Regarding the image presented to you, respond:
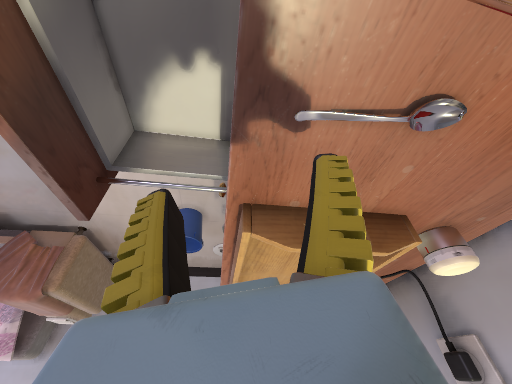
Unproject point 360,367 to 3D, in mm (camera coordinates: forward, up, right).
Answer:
(34, -29, 17)

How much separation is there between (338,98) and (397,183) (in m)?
0.147

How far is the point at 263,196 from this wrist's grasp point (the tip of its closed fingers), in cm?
12.3

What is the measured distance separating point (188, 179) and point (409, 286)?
123.5cm

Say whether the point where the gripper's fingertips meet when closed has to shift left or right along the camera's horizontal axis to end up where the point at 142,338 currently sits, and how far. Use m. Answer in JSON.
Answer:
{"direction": "left", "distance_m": 0.017}

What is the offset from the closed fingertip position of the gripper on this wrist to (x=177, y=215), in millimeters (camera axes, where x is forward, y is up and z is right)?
(-6, -16, -43)

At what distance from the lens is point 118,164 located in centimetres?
37.0

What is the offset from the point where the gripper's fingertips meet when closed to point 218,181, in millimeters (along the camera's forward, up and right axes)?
(1250, 70, -244)

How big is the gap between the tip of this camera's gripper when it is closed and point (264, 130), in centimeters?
7.6

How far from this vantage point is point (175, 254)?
9.6cm

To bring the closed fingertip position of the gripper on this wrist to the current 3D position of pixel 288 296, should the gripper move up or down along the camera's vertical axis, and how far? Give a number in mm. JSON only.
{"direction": "down", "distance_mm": 24}

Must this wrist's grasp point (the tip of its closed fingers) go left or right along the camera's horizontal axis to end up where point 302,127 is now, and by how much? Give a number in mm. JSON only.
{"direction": "right", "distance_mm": 51}

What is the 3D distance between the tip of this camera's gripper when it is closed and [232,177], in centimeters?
9.8

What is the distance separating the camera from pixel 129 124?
0.416m

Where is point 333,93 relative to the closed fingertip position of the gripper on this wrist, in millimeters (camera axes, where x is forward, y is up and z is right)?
(25, 79, 70)

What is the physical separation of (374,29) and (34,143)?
0.345m

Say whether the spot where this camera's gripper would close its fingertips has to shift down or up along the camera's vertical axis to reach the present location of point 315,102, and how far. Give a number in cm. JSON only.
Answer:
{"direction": "up", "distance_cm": 7.4}

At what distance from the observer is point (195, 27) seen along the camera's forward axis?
1.015 feet

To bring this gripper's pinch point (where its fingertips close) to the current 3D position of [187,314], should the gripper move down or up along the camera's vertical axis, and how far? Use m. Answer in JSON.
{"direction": "down", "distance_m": 0.029}

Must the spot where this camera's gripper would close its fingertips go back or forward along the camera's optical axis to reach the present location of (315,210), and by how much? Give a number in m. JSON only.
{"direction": "back", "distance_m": 0.053}
